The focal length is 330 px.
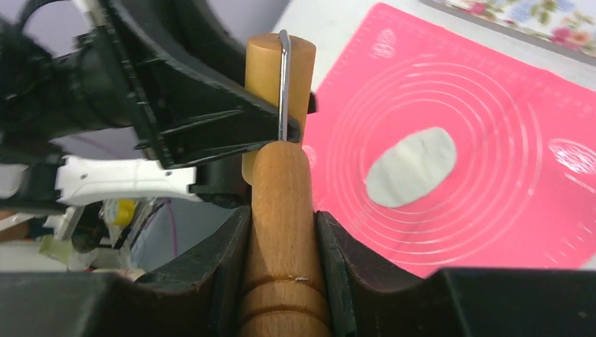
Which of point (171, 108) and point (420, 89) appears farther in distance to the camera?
point (420, 89)

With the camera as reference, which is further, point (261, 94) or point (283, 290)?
point (261, 94)

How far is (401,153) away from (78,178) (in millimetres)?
442

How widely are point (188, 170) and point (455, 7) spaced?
0.41 m

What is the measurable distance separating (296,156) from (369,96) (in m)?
0.35

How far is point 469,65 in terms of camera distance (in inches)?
15.61

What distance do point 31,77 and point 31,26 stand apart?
42.0cm

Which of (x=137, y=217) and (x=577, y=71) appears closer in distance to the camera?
(x=577, y=71)

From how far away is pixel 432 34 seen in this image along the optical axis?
0.44m

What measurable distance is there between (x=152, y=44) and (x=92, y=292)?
162 millimetres

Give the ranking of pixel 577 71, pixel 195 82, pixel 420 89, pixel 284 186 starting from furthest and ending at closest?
1. pixel 420 89
2. pixel 577 71
3. pixel 195 82
4. pixel 284 186

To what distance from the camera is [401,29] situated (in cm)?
46.9

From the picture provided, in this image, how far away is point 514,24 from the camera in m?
0.37

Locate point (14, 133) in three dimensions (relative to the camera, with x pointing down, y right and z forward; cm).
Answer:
(-2.5, -20.3, 23.3)

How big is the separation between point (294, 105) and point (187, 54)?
6.5cm

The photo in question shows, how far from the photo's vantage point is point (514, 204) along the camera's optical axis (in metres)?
0.34

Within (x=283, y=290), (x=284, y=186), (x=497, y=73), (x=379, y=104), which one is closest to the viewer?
(x=283, y=290)

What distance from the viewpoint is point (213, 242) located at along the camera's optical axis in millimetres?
98

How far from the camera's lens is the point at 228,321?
0.295 ft

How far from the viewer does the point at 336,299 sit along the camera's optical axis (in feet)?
0.30

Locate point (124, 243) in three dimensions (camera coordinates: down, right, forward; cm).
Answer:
(21.5, -49.4, 93.5)

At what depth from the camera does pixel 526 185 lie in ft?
1.11

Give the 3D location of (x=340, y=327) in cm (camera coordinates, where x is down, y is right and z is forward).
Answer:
(4.1, 1.1, 8.5)
